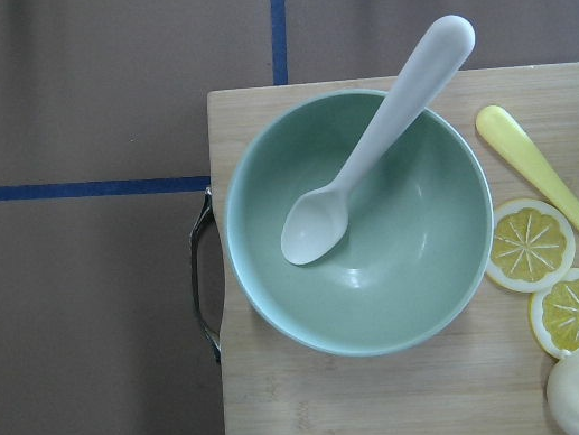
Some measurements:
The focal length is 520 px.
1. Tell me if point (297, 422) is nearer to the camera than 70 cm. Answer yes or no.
Yes.
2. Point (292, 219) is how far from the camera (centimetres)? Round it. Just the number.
31
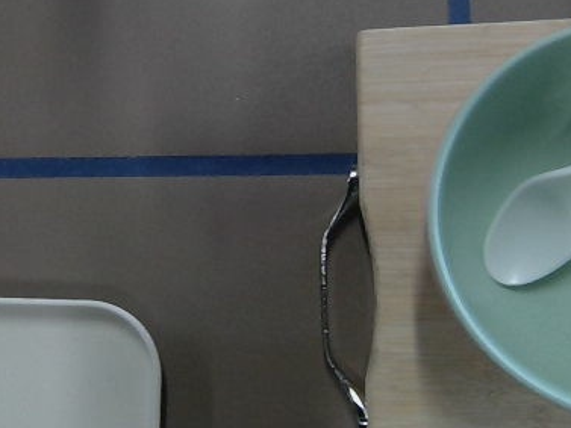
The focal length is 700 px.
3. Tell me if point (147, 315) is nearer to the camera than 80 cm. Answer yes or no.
Yes.
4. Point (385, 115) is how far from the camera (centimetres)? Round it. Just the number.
31
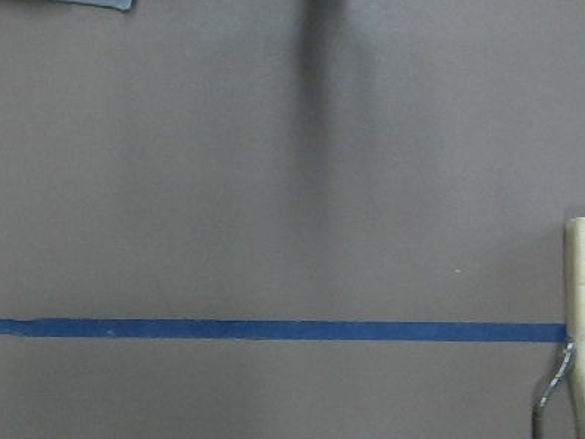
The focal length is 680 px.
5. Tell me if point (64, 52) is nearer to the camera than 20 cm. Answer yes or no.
No.
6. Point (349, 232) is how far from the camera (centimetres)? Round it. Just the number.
37
